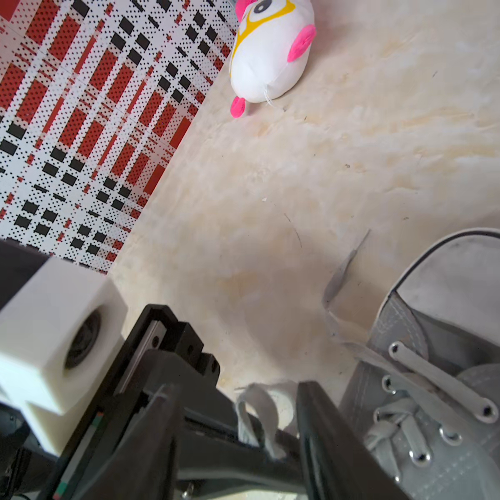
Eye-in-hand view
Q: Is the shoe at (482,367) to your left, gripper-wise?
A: No.
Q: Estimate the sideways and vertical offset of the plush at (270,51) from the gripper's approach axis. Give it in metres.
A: It's 0.037 m to the right and 0.130 m up.
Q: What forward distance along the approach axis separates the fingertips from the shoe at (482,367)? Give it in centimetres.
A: Looks like 2.7 cm.
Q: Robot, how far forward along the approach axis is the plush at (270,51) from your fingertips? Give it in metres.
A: Close to 0.319 m.
